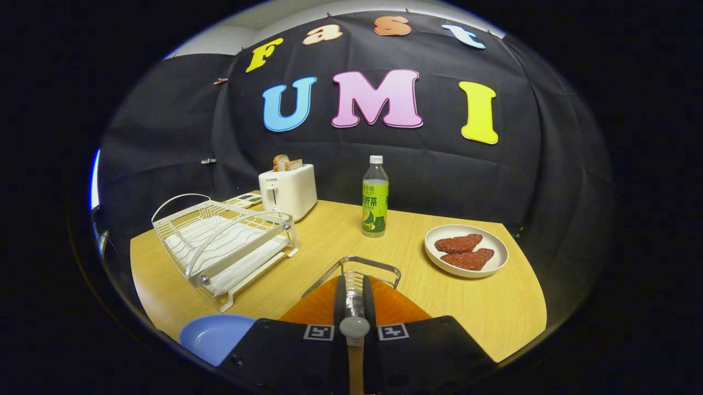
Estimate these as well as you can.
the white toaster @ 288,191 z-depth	441 mm
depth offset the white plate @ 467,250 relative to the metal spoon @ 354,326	236 mm
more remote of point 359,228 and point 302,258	point 359,228
